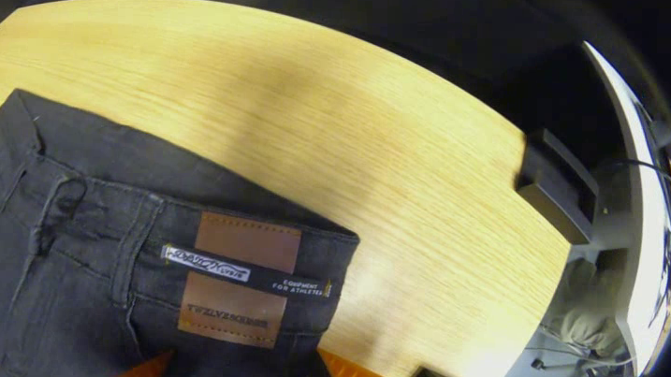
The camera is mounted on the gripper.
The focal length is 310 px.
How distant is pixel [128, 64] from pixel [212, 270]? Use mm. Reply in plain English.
Best guess: 191 mm.
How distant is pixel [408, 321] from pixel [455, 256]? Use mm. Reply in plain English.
Best guess: 48 mm.
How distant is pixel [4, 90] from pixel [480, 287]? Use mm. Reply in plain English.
Best guess: 465 mm.
